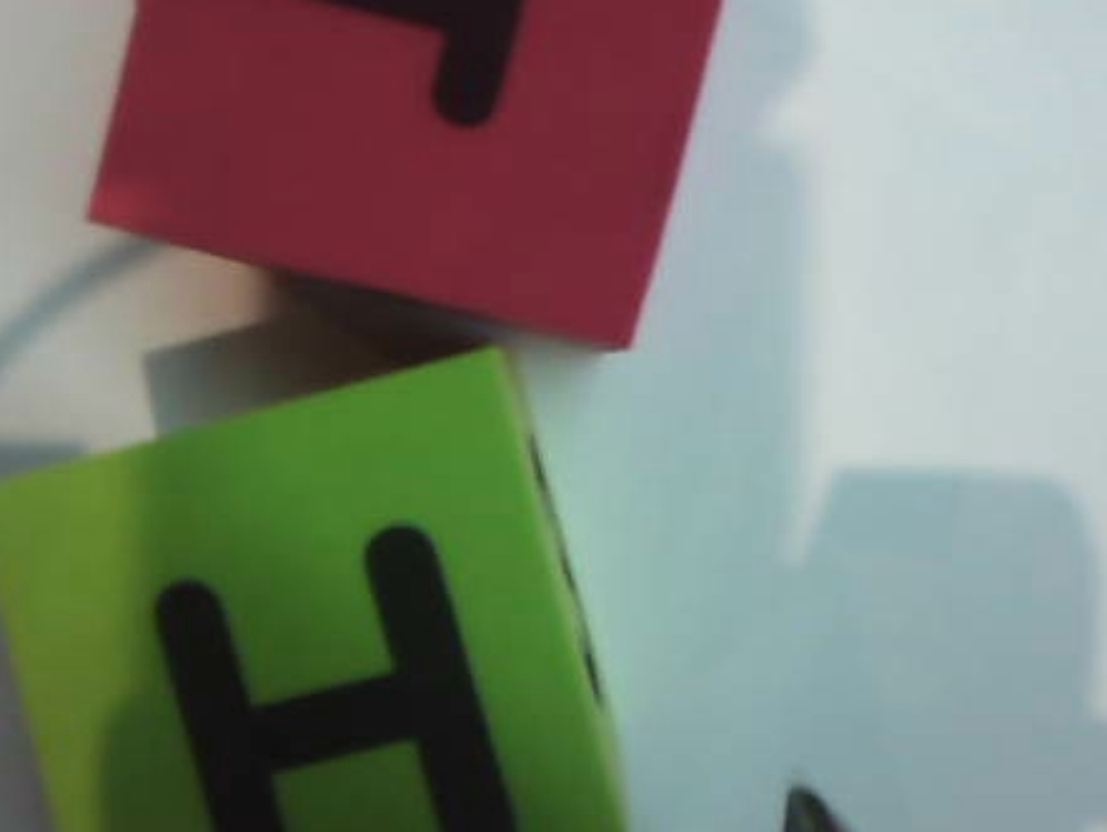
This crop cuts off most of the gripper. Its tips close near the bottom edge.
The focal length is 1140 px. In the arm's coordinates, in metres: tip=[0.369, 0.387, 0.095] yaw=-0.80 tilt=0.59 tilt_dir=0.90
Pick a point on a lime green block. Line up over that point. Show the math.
Lime green block: pixel (299, 642)
Where the gripper would land: (353, 785)
Error right in the image ~ -0.004 m
Error up in the image ~ 0.013 m
Image right, in the arm's axes = (cos(yaw), sin(yaw)) = (cos(-0.80), sin(-0.80)) = (0.697, -0.717)
Image up, in the arm's axes = (-sin(yaw), cos(yaw)) = (0.717, 0.697)
Move = error right * image right + error up * image up = -0.004 * (0.697, -0.717) + 0.013 * (0.717, 0.697) = (0.007, 0.012) m
New position = tip + move = (0.369, 0.387) + (0.007, 0.012) = (0.376, 0.399) m
Length of the move = sqrt(0.007**2 + 0.012**2) = 0.014 m
Lined up already (within 0.02 m)? 0.014 < 0.02, so yes
